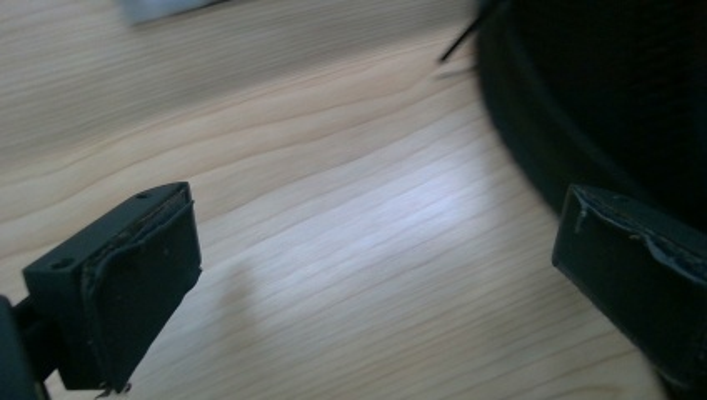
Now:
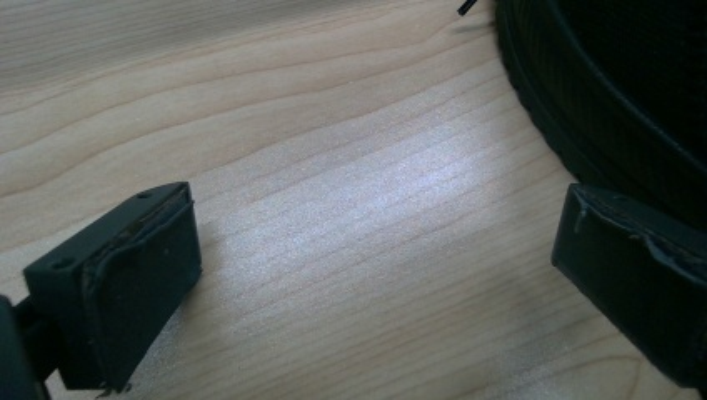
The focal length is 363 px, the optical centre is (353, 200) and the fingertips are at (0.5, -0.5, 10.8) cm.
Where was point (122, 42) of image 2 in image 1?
[142, 106]
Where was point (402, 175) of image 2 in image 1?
[387, 216]
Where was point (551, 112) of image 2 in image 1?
[527, 151]
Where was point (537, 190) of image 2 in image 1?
[516, 226]
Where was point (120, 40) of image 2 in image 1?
[140, 105]
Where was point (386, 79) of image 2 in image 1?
[373, 126]
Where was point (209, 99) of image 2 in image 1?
[215, 153]
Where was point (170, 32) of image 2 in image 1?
[183, 94]
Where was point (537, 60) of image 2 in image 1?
[512, 104]
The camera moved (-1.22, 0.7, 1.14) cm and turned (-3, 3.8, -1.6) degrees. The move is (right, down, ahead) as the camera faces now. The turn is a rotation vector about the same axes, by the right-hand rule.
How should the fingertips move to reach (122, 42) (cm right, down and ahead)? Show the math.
Same point in image 1: (142, 106)
Lens distortion: small
Without the rotation = (142, 106) rotated by (3, -3.8, 1.6) degrees = (108, 74)
Parallax in y = 74 - 42 = 32 px
Pixels from centre = 74 - 200 = -126 px
Depth = (focal length * move down - pixels from centre * move ahead) / parallax = (363 * 0.7 - (-126) * 1.14) / 32 = (254.1 - (-143.64)) / 32 = 397.74 / 32 = 12.4 cm
Right of the camera = (x - centre x) * depth / focal length = (122 - 353) * 12.4 / 363 = -7.9 cm
Down from the camera = (y - centre y) * depth / focal length = (42 - 200) * 12.4 / 363 = -5.4 cm
Offset = (right, down, depth) - fingertips = (-7.9, -5.4, 12.4) - (0.5, -0.5, 10.8) = (-8.4, -4.9, 1.6) cm
Between the fingers? no
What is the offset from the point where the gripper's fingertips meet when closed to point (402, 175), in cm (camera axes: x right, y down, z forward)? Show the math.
Same point in image 1: (387, 216)
Lens distortion: small
Without the rotation = (387, 216) rotated by (3, -3.8, 1.6) degrees = (363, 198)
Parallax in x = 363 - 402 = -39 px
Pixels from centre = 363 - 353 = 10 px
Depth = (focal length * move right - pixels from centre * move ahead) / parallax = (363 * (-1.22) - 10 * 1.14) / (-39) = (-442.86 - 11.4) / (-39) = -454.26 / (-39) = 11.6 cm
Right of the camera = (x - centre x) * depth / focal length = (402 - 353) * 11.6 / 363 = 1.6 cm
Down from the camera = (y - centre y) * depth / focal length = (175 - 200) * 11.6 / 363 = -0.8 cm
Offset = (right, down, depth) - fingertips = (1.6, -0.8, 11.6) - (0.5, -0.5, 10.8) = (1.1, -0.3, 0.8) cm
Between the fingers? maybe
